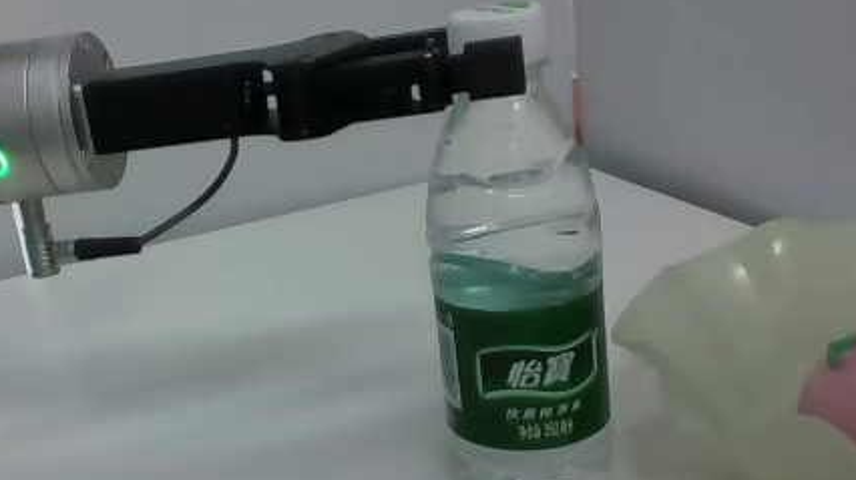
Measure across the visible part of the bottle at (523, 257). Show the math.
Actual size ≈ 5.7 cm
Edges: (430, 263), (600, 253)
Apparent size = sqrt((600 - 430)^2 + (263 - 253)^2) = 170 px
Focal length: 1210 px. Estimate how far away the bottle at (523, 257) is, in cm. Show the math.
Distance from the camera = focal length * actual size / apparent size = 1210 * 5.7 / 170 = 40.6 cm
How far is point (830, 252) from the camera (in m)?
0.503
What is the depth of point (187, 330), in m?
0.660
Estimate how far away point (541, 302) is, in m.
0.404
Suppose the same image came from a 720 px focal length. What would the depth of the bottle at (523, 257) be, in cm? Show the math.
Distance from the camera = focal length * actual size / apparent size = 720 * 5.7 / 170 = 24.1 cm
